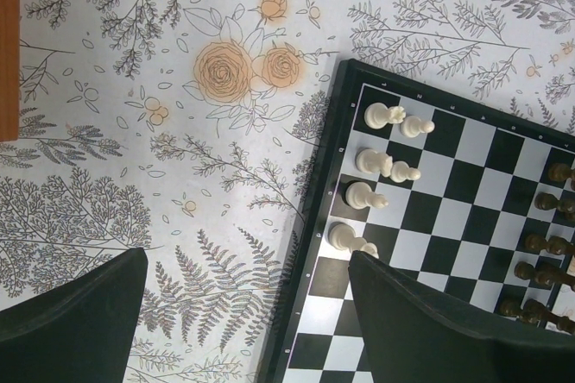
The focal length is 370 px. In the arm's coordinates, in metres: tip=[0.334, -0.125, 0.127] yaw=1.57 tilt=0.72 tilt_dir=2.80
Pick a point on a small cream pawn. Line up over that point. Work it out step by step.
Small cream pawn: pixel (361, 197)
Where the gripper would land: (203, 205)
Offset right in the image ≈ 0.109 m
Offset up in the image ≈ 0.005 m
Image right, in the arm's axes = (cos(yaw), sin(yaw)) = (cos(1.57), sin(1.57)) = (0.001, 1.000)
Image up, in the arm's axes = (-sin(yaw), cos(yaw)) = (-1.000, 0.001)
Move = offset right × image right + offset up × image up = 0.109 × (0.001, 1.000) + 0.005 × (-1.000, 0.001) = (-0.005, 0.109) m
New position = tip + move = (0.334, -0.125) + (-0.005, 0.109) = (0.329, -0.016) m
Length of the move = √((-0.005)² + 0.109²) = 0.109 m
Lined up before the move (within 0.02 m)? 0.109 ≥ 0.02, so no
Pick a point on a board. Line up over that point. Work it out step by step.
Board: pixel (458, 219)
Where the gripper would land: (203, 205)
Offset right in the image ≈ 0.207 m
Offset up in the image ≈ -0.018 m
Image right, in the arm's axes = (cos(yaw), sin(yaw)) = (cos(1.57), sin(1.57)) = (0.001, 1.000)
Image up, in the arm's axes = (-sin(yaw), cos(yaw)) = (-1.000, 0.001)
Move = offset right × image right + offset up × image up = 0.207 × (0.001, 1.000) + (-0.018) × (-1.000, 0.001) = (0.018, 0.207) m
New position = tip + move = (0.334, -0.125) + (0.018, 0.207) = (0.352, 0.082) m
Length of the move = √(0.018² + 0.207²) = 0.208 m
Lined up before the move (within 0.02 m)? 0.208 ≥ 0.02, so no
